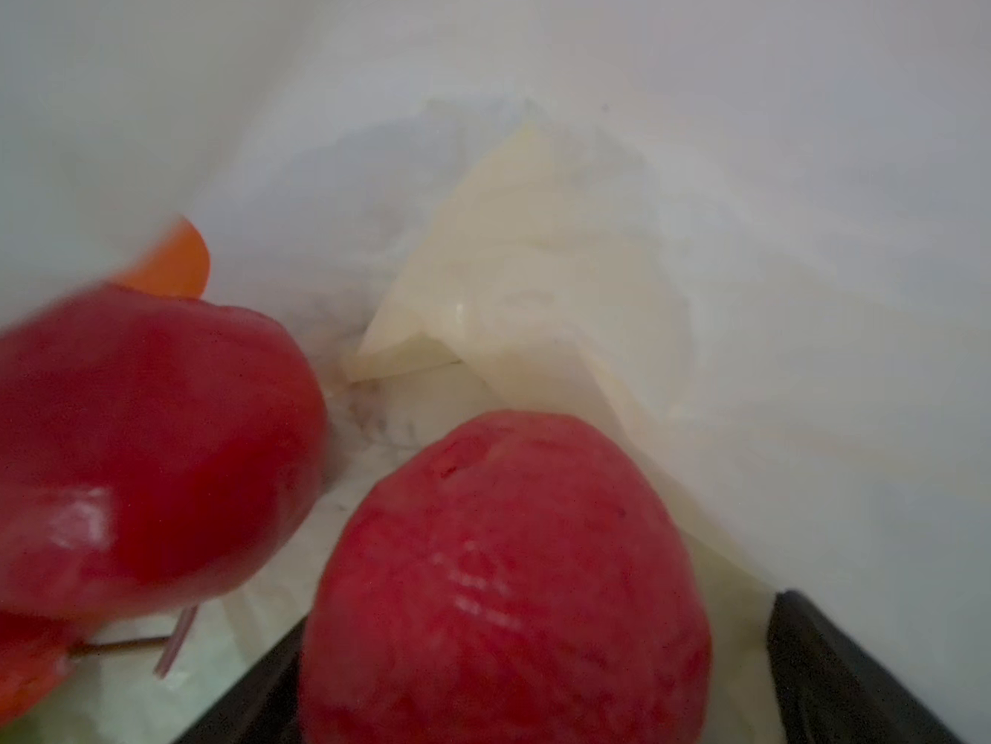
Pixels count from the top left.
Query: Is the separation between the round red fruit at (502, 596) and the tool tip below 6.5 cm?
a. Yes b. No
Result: a.
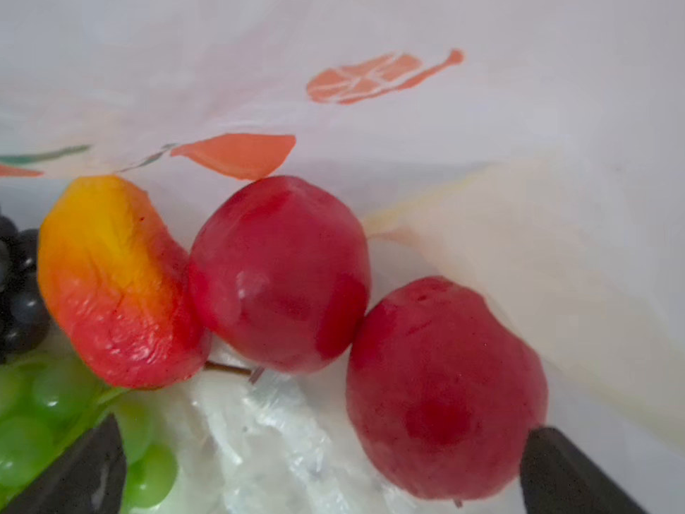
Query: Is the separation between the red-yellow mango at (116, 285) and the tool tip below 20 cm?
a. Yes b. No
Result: a.
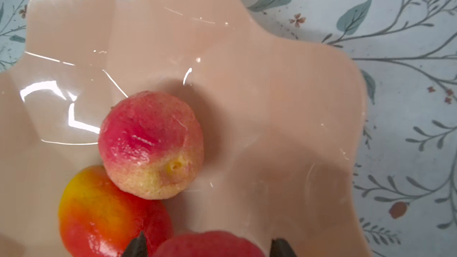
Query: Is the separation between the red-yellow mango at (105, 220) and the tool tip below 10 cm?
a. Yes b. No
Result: a.
